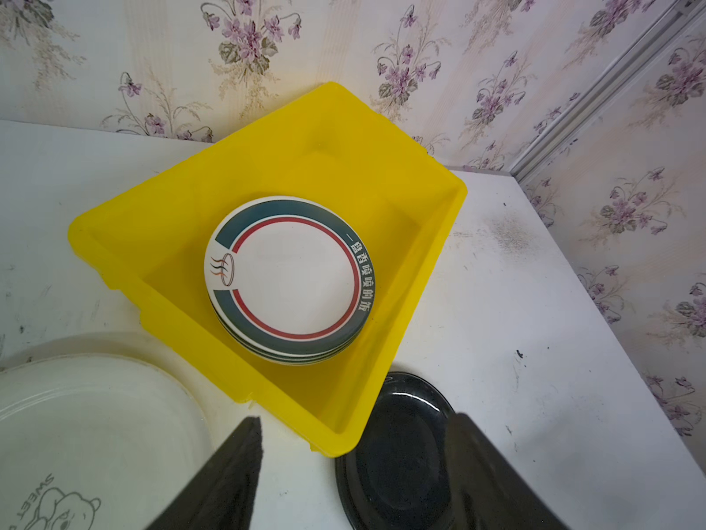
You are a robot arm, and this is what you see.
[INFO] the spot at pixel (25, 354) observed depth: 0.240 m.
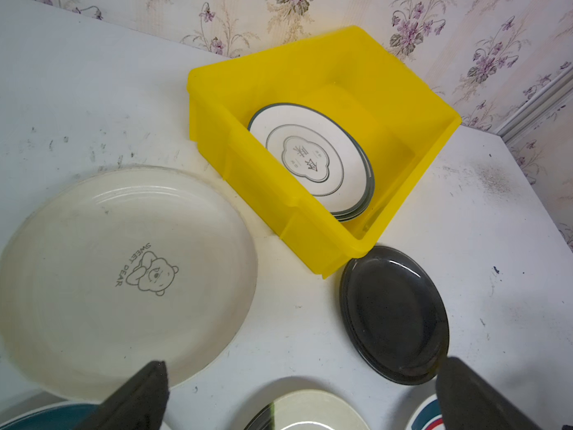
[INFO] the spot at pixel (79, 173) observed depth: 0.304 m.
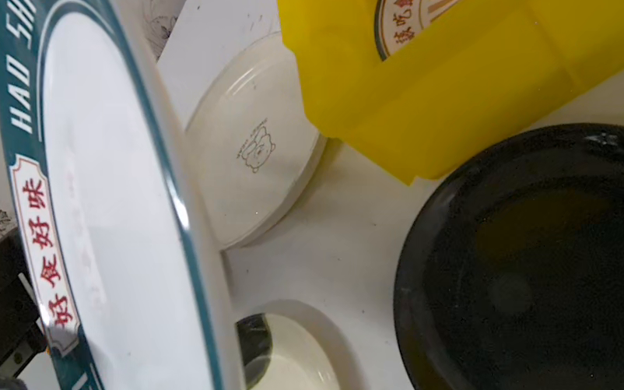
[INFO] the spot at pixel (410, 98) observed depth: 0.268 m.
